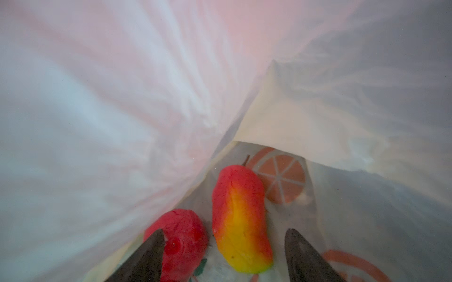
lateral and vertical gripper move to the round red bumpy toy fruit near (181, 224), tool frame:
4 cm left and 4 cm down.
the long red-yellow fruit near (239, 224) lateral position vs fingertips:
1 cm right.
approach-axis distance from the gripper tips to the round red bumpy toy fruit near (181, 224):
4 cm.
